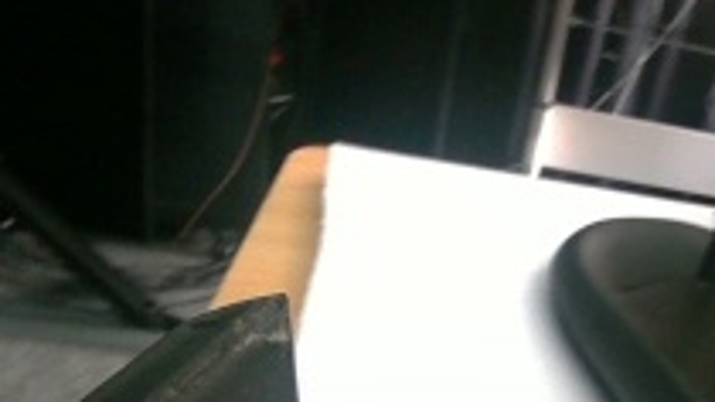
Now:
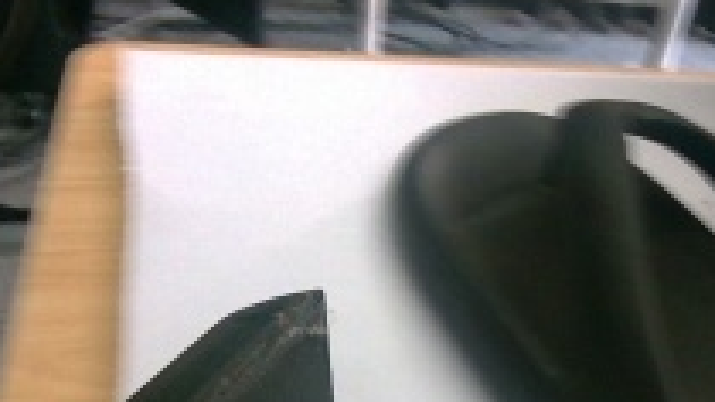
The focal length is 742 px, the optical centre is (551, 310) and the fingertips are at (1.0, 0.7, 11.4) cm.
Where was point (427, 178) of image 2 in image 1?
[587, 255]
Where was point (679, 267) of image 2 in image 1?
out of view
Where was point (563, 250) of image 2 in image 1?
out of view
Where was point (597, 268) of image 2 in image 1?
out of view
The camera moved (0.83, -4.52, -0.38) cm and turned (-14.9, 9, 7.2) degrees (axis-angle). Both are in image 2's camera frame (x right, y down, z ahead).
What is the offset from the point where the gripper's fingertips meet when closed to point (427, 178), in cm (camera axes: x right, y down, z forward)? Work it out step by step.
In image 1: (587, 255)
Lens distortion: small
With the camera's turn undone = (587, 255) rotated by (14.9, -9, -7.2) degrees = (448, 55)
Parallax in y = 55 - 178 = -123 px
Pixels from centre = 55 - 310 = -255 px
Depth = (focal length * move down - pixels from centre * move ahead) / parallax = (742 * (-4.52) - (-255) * (-0.38)) / (-123) = (-3353.84 - 96.9) / (-123) = -3450.74 / (-123) = 28.1 cm
Right of the camera = (x - centre x) * depth / focal length = (427 - 551) * 28.1 / 742 = -4.7 cm
Down from the camera = (y - centre y) * depth / focal length = (178 - 310) * 28.1 / 742 = -5.0 cm
From the fingertips = (right, down, depth) - fingertips = (-4.7, -5.0, 28.1) - (1.0, 0.7, 11.4) = (-5.7, -5.7, 16.7) cm
Between the fingers? no
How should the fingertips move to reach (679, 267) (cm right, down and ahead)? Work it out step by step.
In image 1: out of view, so can't triangulate
Depth by eye ~ 25.9 cm
Right of the camera = (x - centre x) * depth / focal length = (679 - 551) * 25.9 / 742 = 4.5 cm
Down from the camera = (y - centre y) * depth / focal length = (267 - 310) * 25.9 / 742 = -1.5 cm
From the fingertips = (right, down, depth) - fingertips = (4.5, -1.5, 25.9) - (1.0, 0.7, 11.4) = (3.5, -2.2, 14.5) cm
Between the fingers? no
